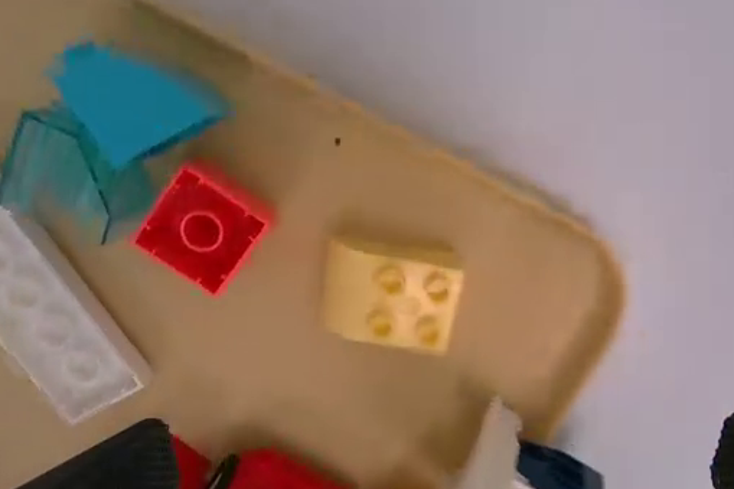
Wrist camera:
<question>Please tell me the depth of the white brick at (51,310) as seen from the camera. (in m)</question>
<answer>Around 0.197m.</answer>
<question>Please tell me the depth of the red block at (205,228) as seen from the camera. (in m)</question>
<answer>Around 0.184m.</answer>
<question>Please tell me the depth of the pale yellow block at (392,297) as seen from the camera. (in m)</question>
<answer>Around 0.198m.</answer>
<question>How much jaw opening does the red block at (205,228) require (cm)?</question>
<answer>Something like 3.2cm.</answer>
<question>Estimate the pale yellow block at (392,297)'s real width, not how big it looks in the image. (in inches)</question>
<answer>The pale yellow block at (392,297): about 1.9in.</answer>
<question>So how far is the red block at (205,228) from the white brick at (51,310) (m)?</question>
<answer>They're about 0.068m apart.</answer>
